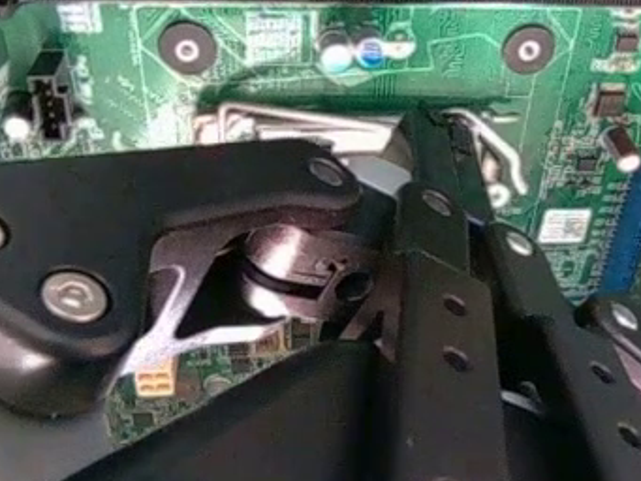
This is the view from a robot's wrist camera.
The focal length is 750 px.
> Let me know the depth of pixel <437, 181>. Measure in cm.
14.5cm.
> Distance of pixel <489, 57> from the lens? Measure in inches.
6.5in.
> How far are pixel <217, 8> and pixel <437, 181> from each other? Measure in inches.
2.3in.
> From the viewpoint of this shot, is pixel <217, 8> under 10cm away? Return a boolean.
False
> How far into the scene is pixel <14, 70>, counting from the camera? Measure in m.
0.160m.
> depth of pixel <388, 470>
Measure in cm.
6.6cm.
